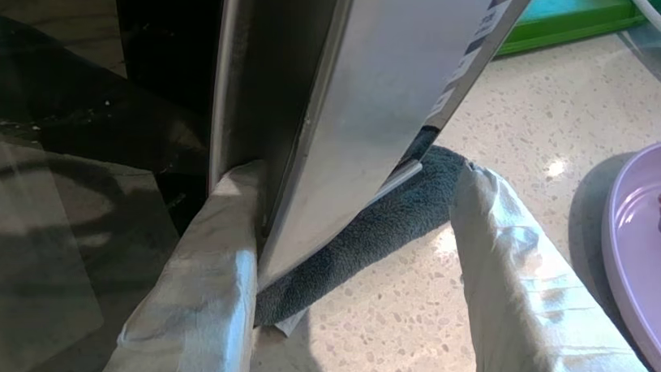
Camera distance of the spot at <428, 214> in mm? Number only. Answer: 267
How far from the camera would you say the spot at <392, 313> is in mm? Number only. Answer: 244
Say the depth of the spot at <57, 357>. Use mm. Number only. Answer: 195
How far is the spot at <428, 214> to the spot at <73, 365> in mm? Number only. Answer: 174
is the spot at <52, 365> further away than 100 mm from cam Answer: Yes
For this image, is the spot at <73, 365> less than 300 mm away from the camera? Answer: Yes
